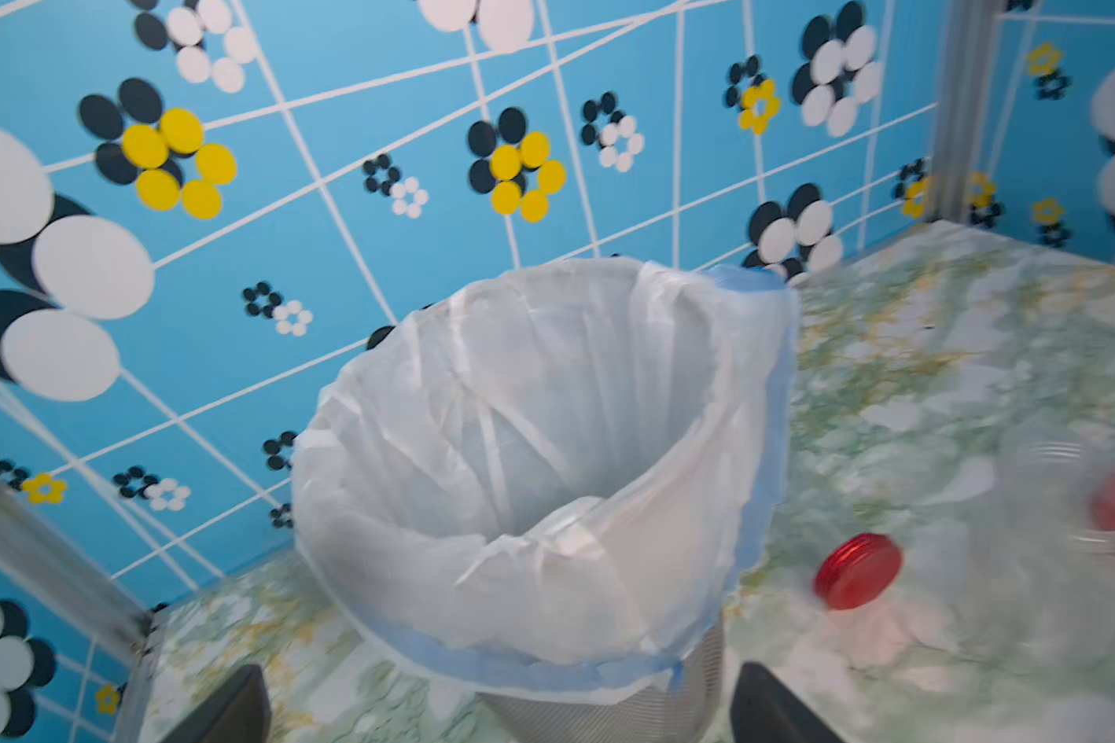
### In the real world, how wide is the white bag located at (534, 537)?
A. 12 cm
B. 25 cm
B

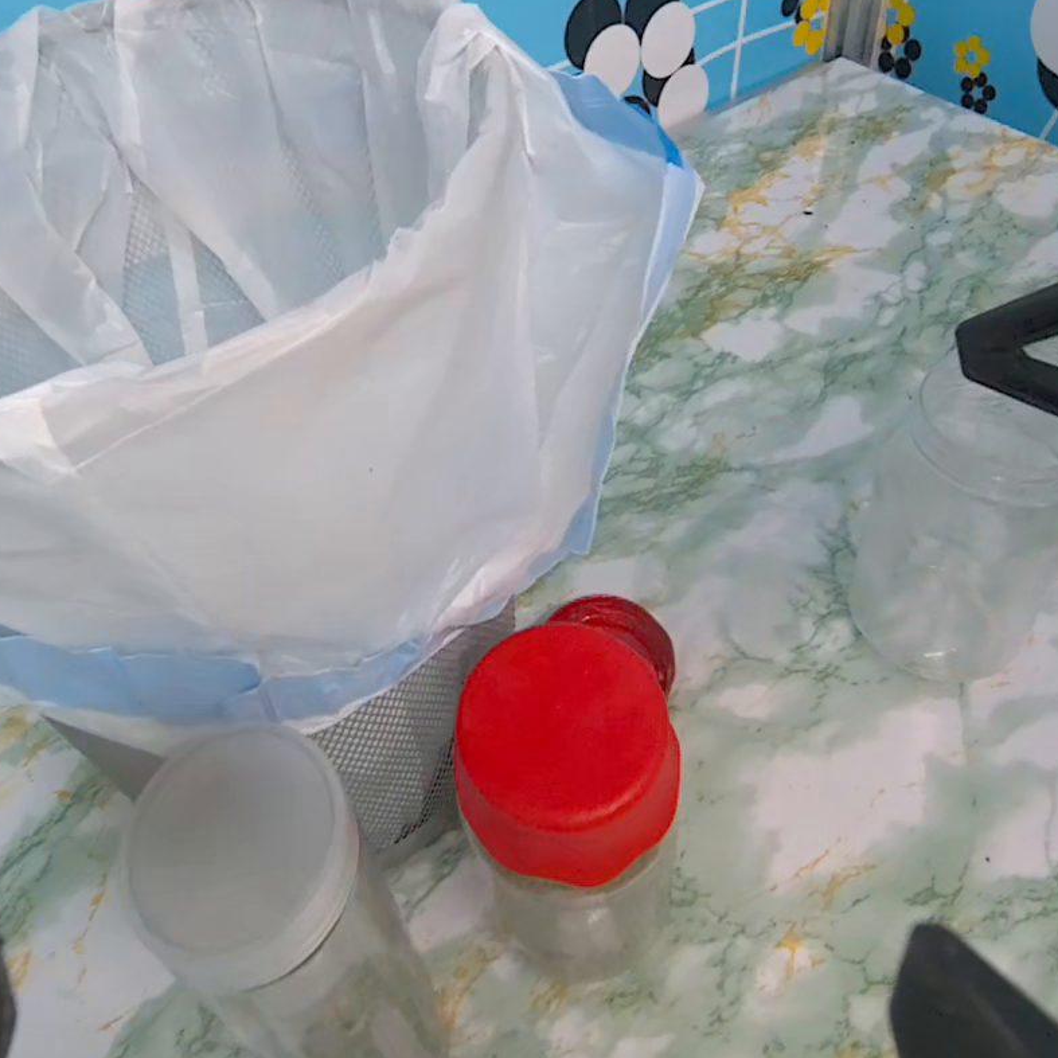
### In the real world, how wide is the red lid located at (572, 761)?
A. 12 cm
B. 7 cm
B

